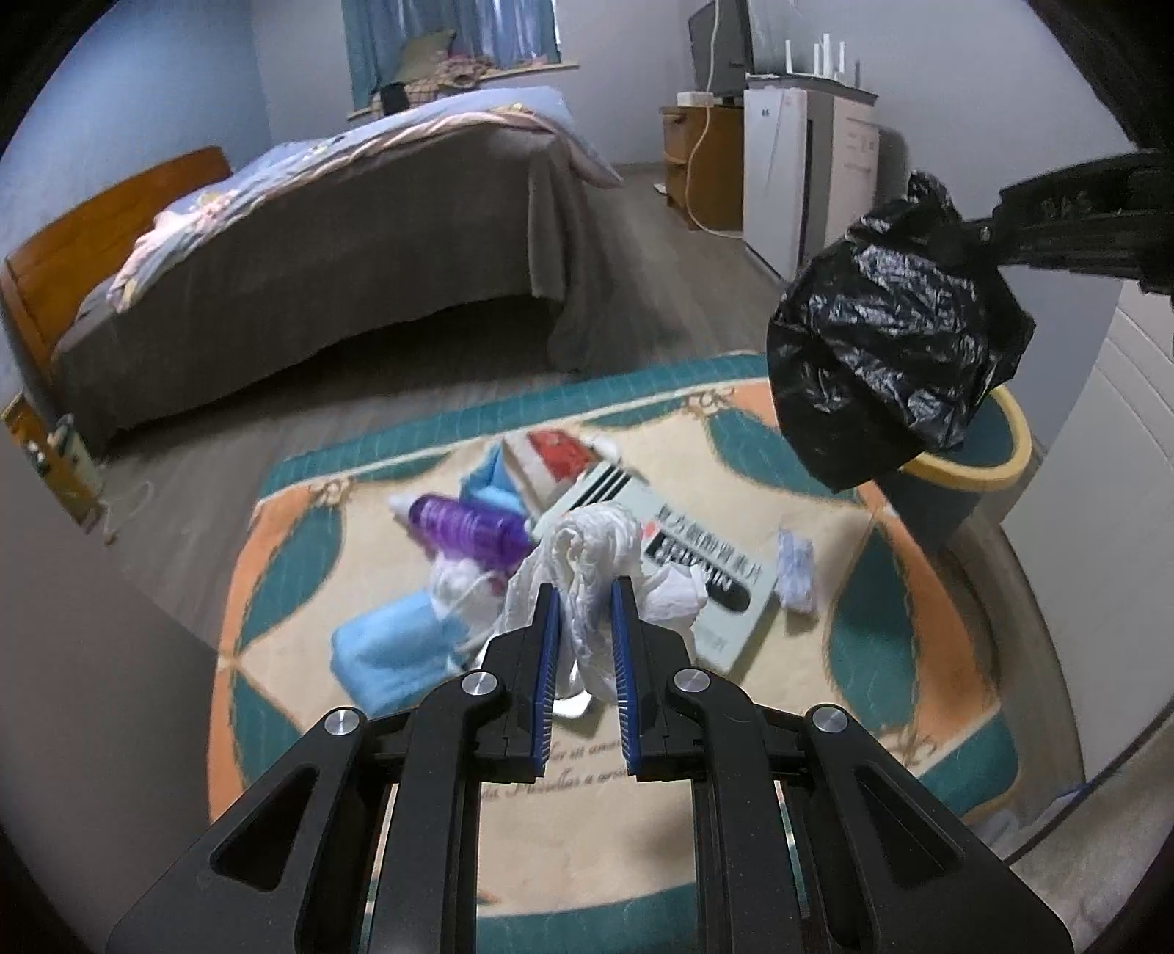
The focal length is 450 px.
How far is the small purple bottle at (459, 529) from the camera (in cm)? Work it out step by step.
Real size: about 3.5 cm
Edge pixels: (452, 557), (467, 503)
Apparent size = sqrt((467 - 452)^2 + (557 - 503)^2) = 56 px
Distance from the camera = focal length * real size / apparent size = 450 * 3.5 / 56 = 28.1 cm
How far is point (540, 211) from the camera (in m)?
0.653
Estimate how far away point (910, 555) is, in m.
0.245
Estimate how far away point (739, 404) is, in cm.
36.1
